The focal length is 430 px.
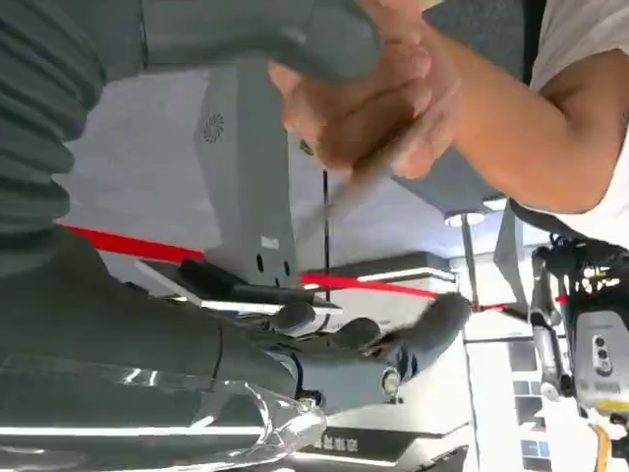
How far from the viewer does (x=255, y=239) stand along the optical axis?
1.083 metres

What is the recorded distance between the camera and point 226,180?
1126mm

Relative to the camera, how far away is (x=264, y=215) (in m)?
1.133

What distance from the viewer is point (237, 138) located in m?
1.127

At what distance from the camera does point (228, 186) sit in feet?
3.656

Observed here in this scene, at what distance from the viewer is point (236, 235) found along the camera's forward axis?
1071 mm

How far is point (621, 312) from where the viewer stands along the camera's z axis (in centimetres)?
133.4

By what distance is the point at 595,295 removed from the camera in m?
1.423

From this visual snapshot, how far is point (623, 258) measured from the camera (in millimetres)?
1378
